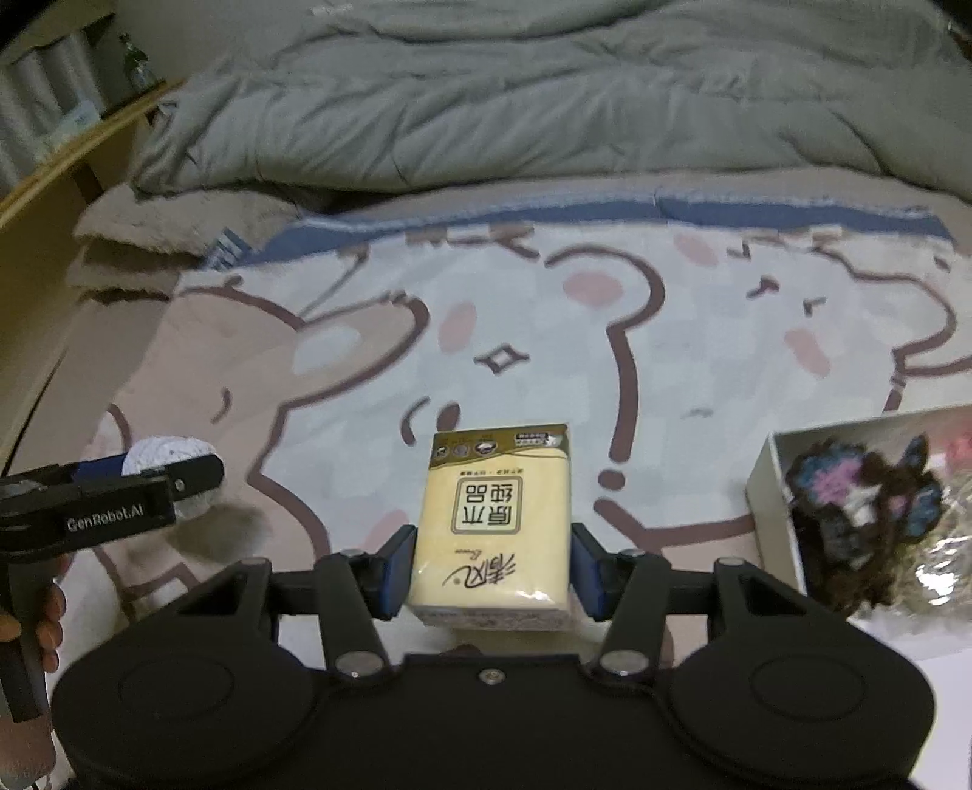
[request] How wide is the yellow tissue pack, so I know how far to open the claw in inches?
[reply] ~1.7in
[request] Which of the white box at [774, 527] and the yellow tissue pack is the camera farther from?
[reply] the white box
